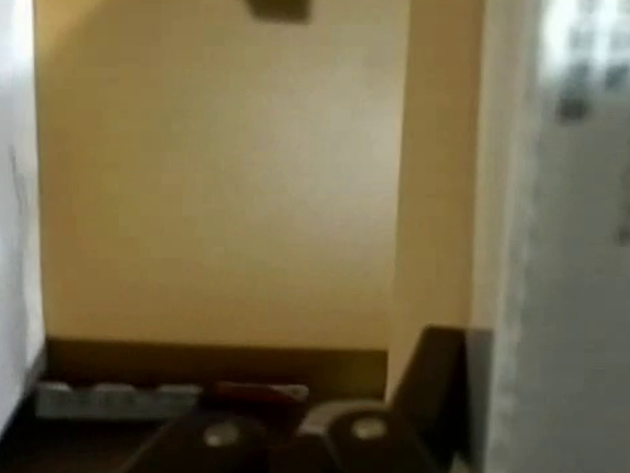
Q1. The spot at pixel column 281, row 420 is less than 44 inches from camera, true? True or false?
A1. true

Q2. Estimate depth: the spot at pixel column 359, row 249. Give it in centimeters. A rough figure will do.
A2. approx. 55 centimeters

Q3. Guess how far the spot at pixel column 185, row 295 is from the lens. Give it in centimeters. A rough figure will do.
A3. approx. 55 centimeters

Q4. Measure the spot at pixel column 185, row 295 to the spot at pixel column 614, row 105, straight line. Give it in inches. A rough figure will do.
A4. approx. 19 inches

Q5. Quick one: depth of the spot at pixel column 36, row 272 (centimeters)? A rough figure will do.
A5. approx. 54 centimeters

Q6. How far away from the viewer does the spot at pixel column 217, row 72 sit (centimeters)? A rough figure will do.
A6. approx. 51 centimeters

